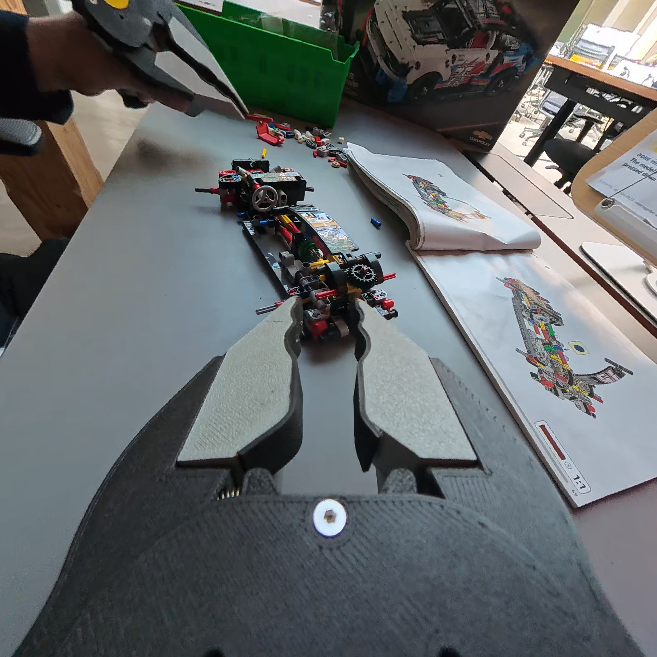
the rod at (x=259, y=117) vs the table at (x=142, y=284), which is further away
rod
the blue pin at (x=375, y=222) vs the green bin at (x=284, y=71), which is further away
green bin
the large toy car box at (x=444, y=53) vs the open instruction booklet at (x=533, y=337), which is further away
large toy car box
